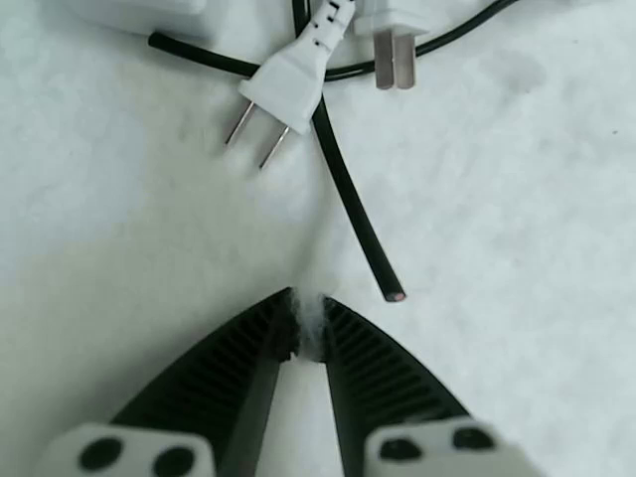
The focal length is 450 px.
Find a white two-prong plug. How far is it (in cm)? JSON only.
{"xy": [285, 86], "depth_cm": 13.1}
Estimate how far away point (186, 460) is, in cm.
7.0
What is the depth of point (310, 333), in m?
0.131
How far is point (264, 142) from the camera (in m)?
0.138
